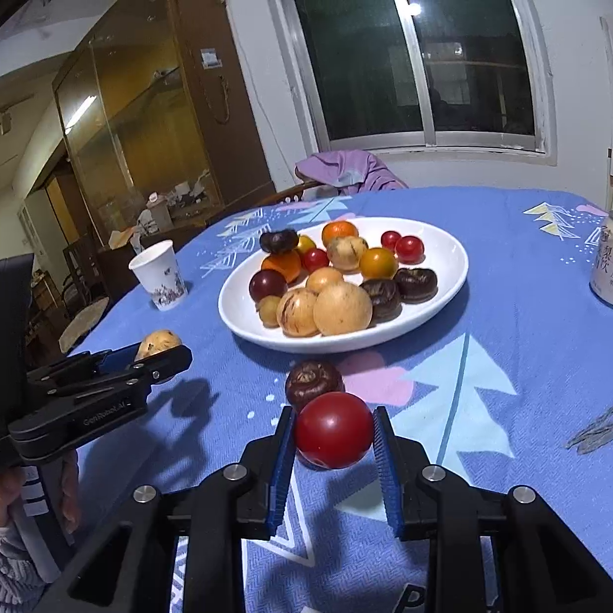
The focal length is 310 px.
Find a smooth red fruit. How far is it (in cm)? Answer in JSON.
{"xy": [335, 430], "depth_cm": 11.4}
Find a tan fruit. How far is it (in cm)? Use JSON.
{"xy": [157, 344], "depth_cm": 20.0}
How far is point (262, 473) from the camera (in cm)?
7.9
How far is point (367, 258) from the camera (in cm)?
29.0
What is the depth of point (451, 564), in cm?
4.6
